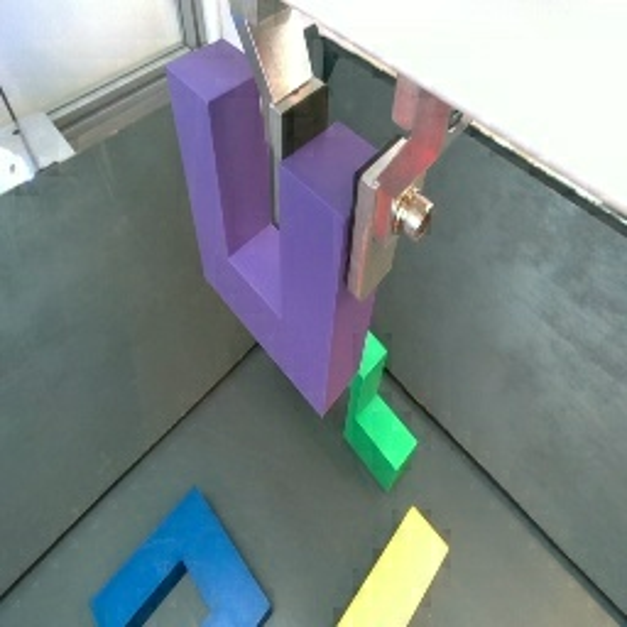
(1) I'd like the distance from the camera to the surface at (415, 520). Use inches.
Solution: 12.6 inches
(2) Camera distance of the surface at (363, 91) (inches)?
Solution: 14.9 inches
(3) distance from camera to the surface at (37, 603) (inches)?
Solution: 12.5 inches
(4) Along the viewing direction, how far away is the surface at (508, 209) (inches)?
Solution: 11.9 inches
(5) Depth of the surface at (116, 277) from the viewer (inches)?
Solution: 13.8 inches
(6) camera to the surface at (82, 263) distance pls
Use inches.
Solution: 13.1 inches
